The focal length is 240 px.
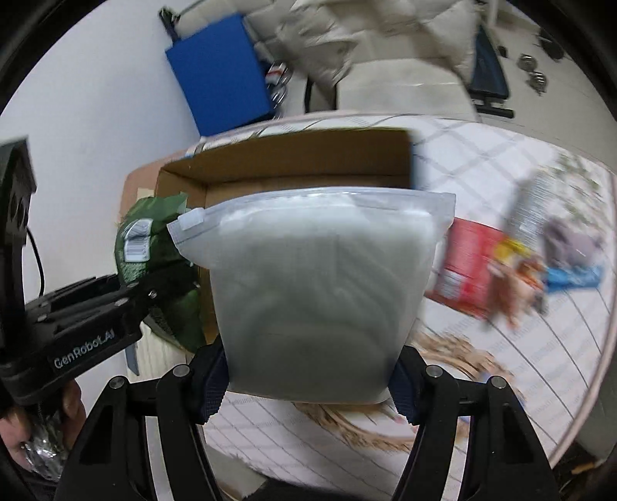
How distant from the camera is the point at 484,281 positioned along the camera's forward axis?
20.1 cm

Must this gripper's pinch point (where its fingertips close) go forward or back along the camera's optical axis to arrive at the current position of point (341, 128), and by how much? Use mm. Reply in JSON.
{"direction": "forward", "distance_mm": 46}

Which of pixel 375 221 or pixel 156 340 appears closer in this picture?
pixel 375 221

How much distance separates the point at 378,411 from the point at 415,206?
302 millimetres

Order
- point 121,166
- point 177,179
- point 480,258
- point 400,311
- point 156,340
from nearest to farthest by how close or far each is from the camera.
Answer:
point 400,311 → point 480,258 → point 177,179 → point 156,340 → point 121,166

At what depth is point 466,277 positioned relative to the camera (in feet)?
0.680

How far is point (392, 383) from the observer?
8.7 cm

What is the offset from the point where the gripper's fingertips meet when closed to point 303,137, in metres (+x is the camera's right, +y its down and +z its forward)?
(-0.004, -0.152, 0.069)

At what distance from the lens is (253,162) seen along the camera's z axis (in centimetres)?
26.4

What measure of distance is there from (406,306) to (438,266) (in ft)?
0.625

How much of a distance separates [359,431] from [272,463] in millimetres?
214

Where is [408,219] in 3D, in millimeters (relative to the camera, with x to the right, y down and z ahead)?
(32, -13, 69)

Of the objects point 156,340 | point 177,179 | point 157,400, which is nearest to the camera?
point 157,400

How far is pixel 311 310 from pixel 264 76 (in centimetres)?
88.9

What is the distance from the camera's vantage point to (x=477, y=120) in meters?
0.428

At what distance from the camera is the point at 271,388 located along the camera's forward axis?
0.094 m

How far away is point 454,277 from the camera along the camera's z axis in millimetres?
216

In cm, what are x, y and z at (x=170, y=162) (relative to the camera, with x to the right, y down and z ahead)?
(-18.4, -13.5, 26.4)

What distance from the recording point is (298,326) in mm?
82

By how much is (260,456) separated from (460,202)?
541 millimetres

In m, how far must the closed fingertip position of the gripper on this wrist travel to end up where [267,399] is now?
0.281

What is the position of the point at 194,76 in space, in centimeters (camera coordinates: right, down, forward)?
(-38.3, -63.7, 56.4)

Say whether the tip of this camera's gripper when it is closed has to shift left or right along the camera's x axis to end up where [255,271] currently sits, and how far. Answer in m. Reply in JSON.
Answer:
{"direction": "left", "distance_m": 0.018}

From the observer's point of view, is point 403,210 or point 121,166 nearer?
point 403,210

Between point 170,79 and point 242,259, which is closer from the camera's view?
point 242,259

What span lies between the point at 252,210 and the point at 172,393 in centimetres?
6.7

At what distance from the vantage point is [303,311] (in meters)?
0.080
